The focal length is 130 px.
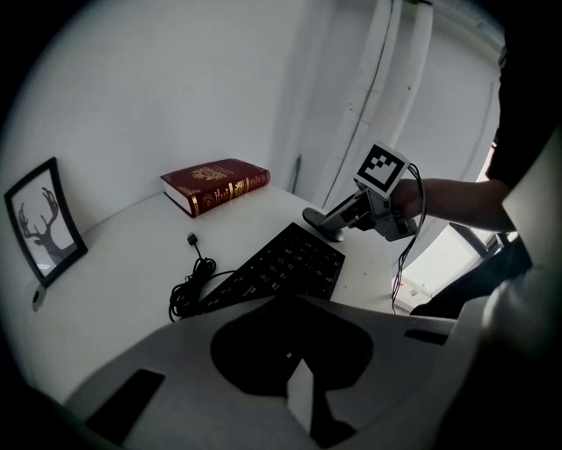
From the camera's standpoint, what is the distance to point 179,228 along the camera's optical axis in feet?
0.72

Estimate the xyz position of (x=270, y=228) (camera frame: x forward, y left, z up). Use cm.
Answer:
(27.8, 2.5, -0.3)

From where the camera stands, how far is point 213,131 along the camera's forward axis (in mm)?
333

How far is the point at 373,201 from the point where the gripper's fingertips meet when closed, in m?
0.17

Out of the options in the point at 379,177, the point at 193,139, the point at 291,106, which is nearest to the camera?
the point at 379,177

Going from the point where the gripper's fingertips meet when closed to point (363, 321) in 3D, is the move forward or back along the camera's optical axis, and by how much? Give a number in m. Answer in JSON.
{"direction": "back", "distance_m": 0.055}

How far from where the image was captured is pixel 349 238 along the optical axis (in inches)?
12.08

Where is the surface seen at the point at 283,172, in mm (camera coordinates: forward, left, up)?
(834, -4, 353)

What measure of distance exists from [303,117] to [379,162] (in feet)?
2.54

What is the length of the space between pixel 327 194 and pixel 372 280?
1.846 ft

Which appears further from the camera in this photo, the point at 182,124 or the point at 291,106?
the point at 291,106

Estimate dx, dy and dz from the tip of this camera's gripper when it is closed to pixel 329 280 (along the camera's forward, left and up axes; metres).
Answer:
(0.080, -0.064, -0.030)

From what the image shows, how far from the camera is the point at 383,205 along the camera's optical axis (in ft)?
0.54

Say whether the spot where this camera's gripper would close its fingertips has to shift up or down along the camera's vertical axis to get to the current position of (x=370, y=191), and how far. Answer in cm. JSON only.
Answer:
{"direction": "up", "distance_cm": 10.4}

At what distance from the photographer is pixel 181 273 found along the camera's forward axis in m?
0.16

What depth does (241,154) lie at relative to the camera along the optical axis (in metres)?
0.48

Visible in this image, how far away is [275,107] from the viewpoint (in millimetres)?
467

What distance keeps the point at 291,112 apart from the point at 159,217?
74.2 cm

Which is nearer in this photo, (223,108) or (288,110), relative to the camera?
(223,108)

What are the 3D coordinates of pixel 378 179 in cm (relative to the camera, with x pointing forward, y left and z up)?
(15.3, -13.2, 6.4)

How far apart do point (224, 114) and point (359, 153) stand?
1.895ft

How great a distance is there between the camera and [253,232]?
25.7 centimetres

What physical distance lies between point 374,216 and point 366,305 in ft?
0.48

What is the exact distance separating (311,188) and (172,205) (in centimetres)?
86.8

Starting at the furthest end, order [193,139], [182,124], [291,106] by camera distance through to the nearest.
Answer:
[291,106] > [193,139] > [182,124]

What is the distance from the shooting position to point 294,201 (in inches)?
15.26
